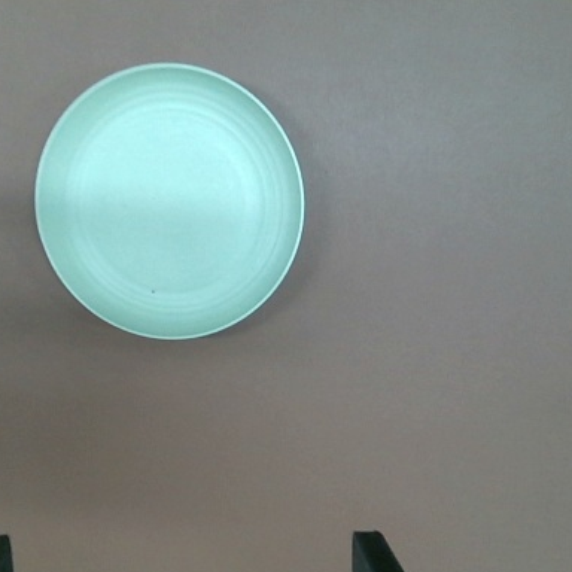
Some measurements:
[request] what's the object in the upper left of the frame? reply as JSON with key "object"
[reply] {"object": "plate"}
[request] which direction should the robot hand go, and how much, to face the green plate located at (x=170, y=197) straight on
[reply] 2.9 cm left / 13.8 cm up
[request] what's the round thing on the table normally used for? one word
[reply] eating
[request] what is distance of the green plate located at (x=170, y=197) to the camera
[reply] 49.6 cm
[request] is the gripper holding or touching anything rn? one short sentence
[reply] No, the gripper isn't holding or touching any object.
